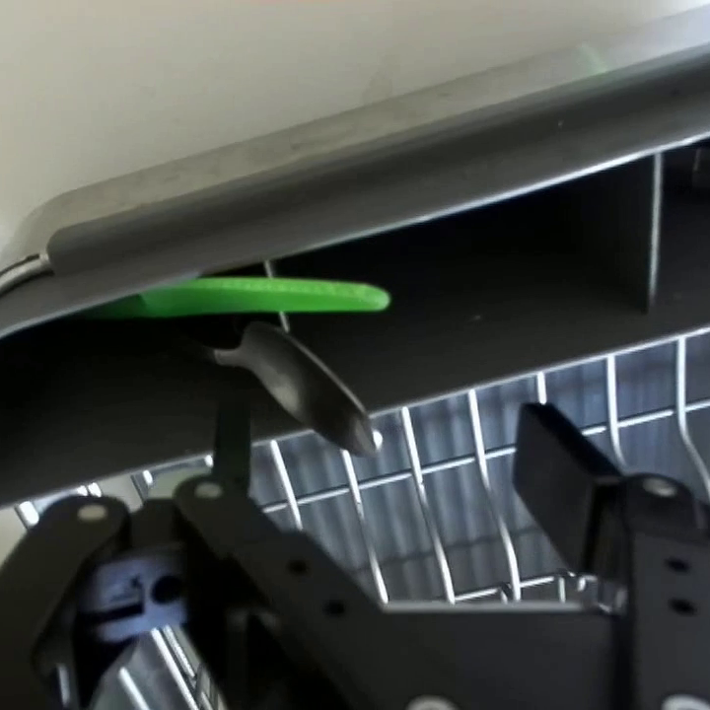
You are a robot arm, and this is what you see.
**What's the camera's distance to the green knife?**
About 178 mm.

**Camera distance of the metal utensil handle?**
About 180 mm.

**How long is the metal utensil handle from one end to the other?**
About 43 mm.

